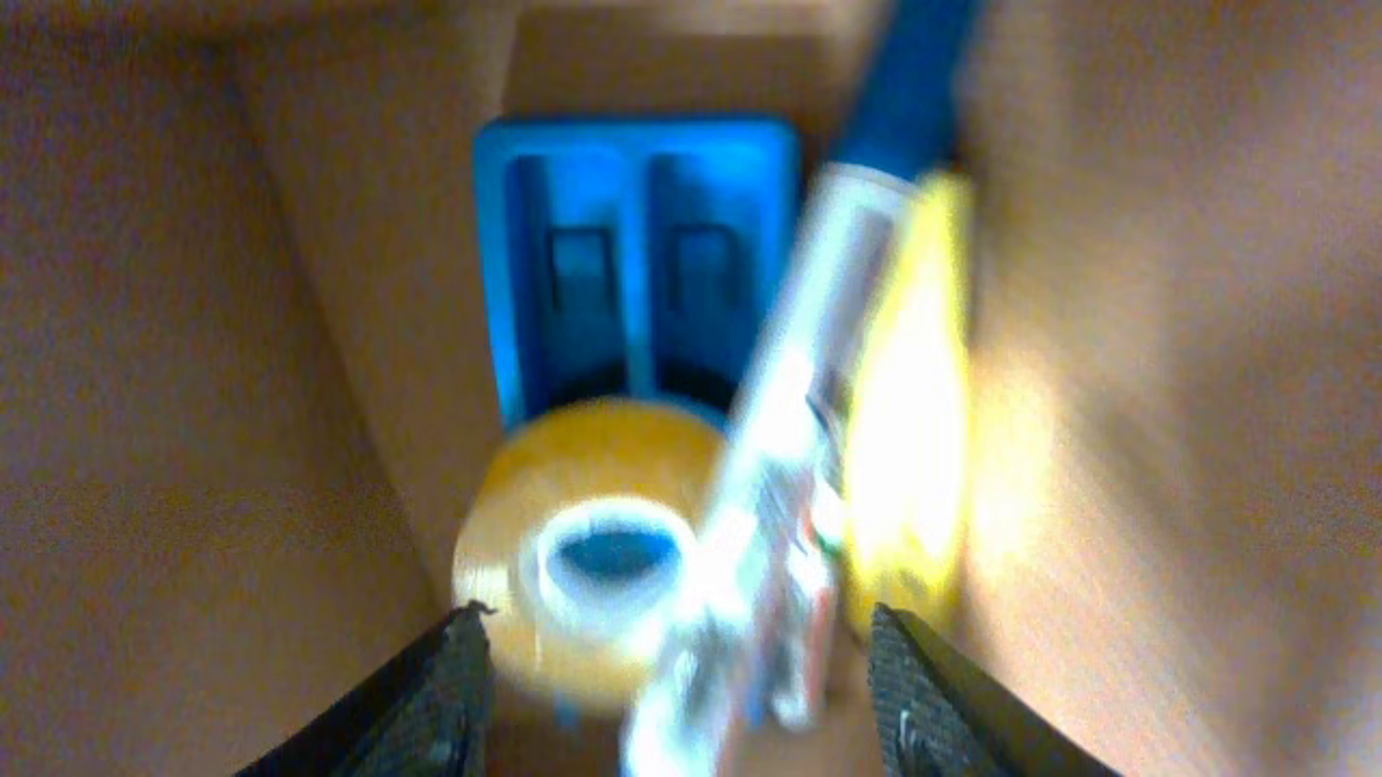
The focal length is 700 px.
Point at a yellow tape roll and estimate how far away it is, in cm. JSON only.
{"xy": [601, 471], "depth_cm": 11.7}
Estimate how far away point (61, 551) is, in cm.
8.5
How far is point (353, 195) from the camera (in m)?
0.14
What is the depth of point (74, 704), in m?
0.08
